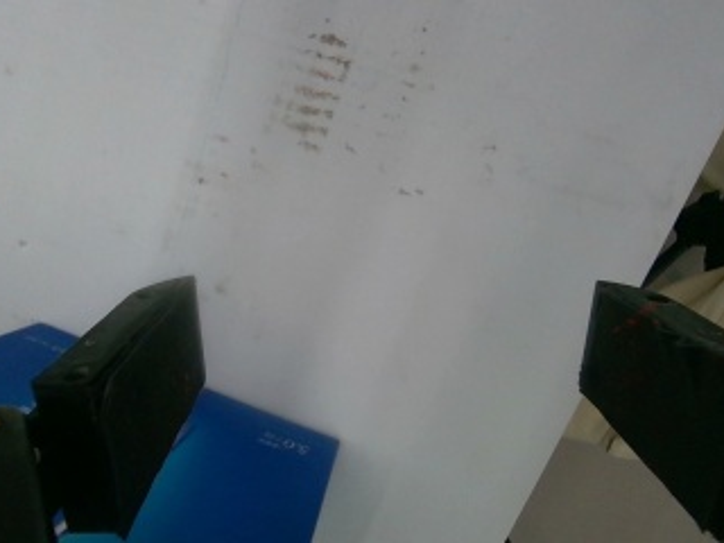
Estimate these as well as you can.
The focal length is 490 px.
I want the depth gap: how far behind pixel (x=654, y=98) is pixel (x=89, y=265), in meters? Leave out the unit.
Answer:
0.055
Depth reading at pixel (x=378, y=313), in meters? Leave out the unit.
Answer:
0.326
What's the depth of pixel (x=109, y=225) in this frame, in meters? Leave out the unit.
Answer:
0.335
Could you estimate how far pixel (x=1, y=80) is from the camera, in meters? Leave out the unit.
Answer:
0.321
